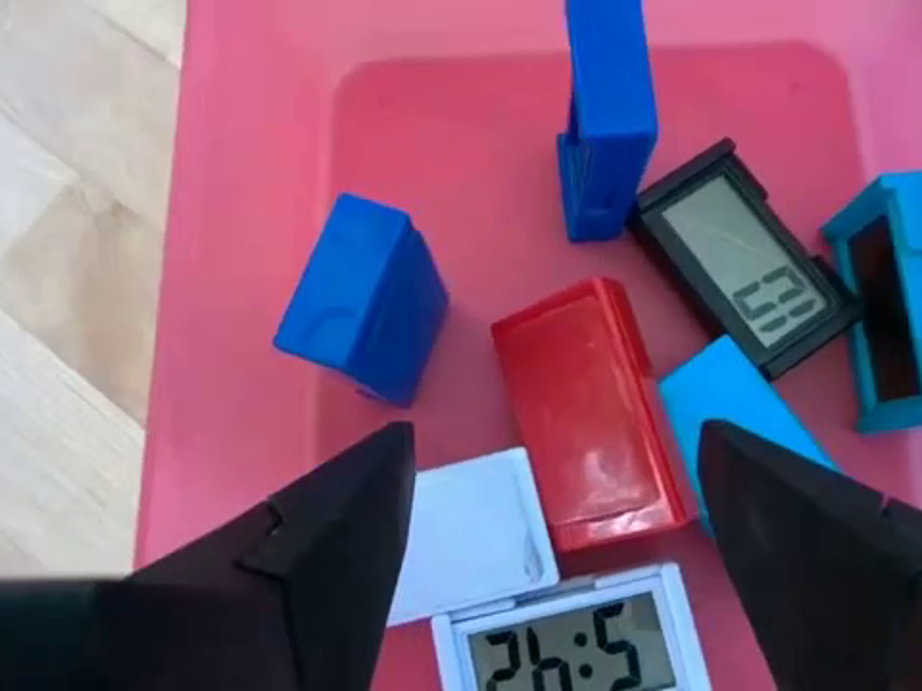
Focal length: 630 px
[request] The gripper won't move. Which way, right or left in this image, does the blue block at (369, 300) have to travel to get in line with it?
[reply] Right
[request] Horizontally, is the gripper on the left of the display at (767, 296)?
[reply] Yes
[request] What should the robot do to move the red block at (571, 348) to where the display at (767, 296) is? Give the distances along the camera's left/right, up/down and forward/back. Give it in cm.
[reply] 5.4 centimetres to the right, then 1.4 centimetres up, then 1.5 centimetres forward
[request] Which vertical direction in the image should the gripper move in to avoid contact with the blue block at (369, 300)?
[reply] Down
